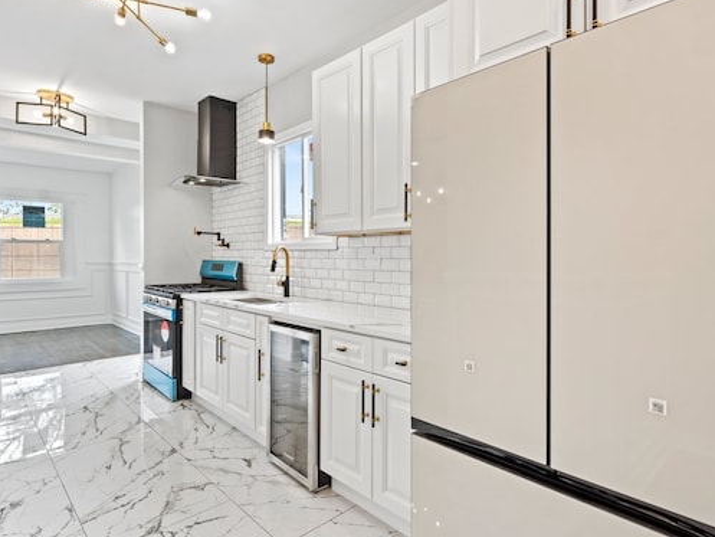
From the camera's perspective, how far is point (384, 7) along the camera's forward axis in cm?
277

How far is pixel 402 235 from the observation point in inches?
106

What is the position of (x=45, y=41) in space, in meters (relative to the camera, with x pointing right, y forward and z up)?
(-2.27, 3.23, 1.65)

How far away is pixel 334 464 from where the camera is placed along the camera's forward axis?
223 centimetres

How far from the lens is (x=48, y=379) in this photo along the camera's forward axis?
4432 millimetres

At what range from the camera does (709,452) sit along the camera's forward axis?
903mm

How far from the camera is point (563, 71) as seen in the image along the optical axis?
1.14m

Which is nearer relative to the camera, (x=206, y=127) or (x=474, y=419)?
(x=474, y=419)

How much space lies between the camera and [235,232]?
14.6ft

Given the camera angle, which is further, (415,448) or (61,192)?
(61,192)

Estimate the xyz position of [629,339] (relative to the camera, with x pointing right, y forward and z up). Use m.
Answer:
(0.61, 1.01, -0.16)

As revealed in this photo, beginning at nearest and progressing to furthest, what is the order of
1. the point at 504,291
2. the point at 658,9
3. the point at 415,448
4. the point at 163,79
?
the point at 658,9 → the point at 504,291 → the point at 415,448 → the point at 163,79

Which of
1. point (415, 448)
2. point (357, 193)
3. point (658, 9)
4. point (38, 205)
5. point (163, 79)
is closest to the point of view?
point (658, 9)

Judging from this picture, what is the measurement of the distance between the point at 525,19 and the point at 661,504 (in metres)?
1.39

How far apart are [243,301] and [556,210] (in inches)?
104

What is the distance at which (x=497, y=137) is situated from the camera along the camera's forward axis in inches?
50.0

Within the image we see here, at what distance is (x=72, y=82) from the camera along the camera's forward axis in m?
4.01

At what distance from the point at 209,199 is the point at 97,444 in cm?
267

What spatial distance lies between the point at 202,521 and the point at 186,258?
3.07 metres

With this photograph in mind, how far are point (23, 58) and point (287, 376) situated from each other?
10.9 feet

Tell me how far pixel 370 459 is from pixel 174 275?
3.32 meters

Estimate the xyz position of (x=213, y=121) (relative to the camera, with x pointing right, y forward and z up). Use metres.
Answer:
(-1.37, 4.25, 1.40)

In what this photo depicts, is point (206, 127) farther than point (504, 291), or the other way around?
point (206, 127)
